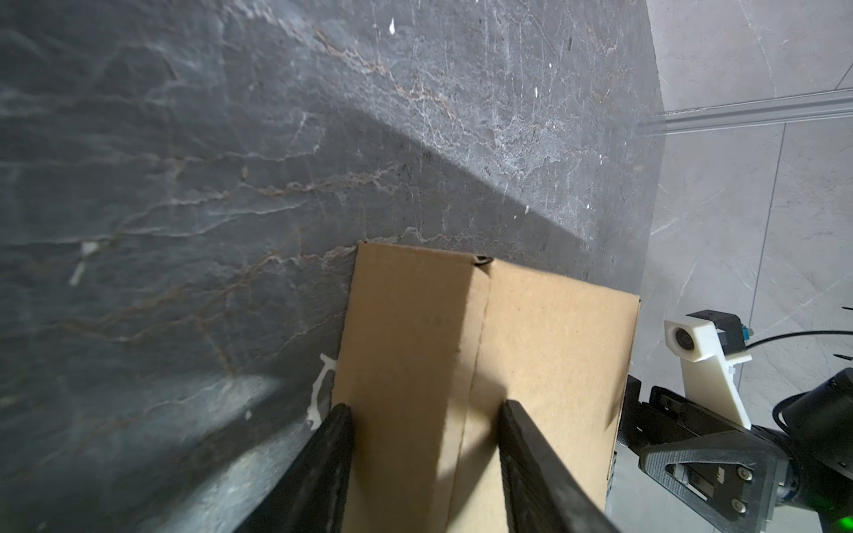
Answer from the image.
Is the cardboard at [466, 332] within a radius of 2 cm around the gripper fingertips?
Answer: no
